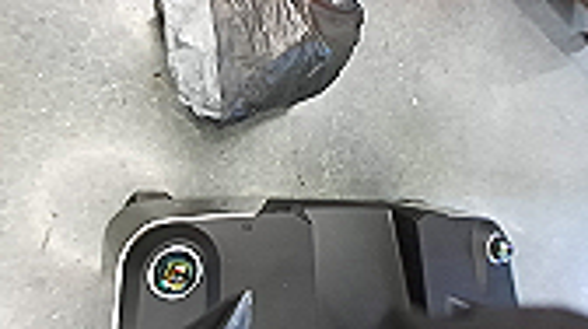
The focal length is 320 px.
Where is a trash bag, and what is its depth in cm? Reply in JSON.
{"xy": [260, 50], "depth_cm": 47.5}
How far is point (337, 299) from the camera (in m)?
0.47
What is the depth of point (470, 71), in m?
1.07
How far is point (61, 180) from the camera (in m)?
0.55
